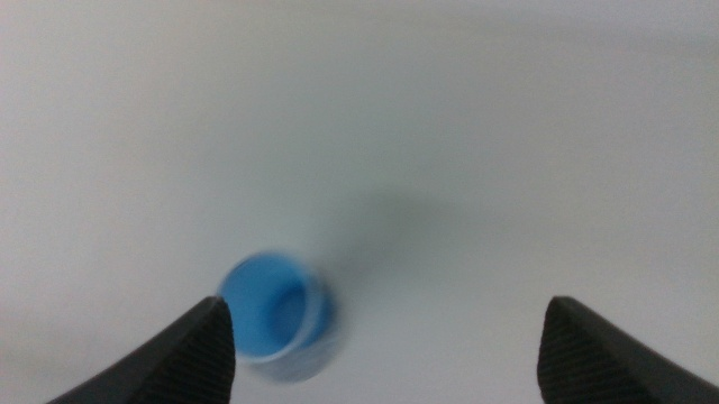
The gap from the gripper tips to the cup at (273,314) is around 27.9 centimeters.
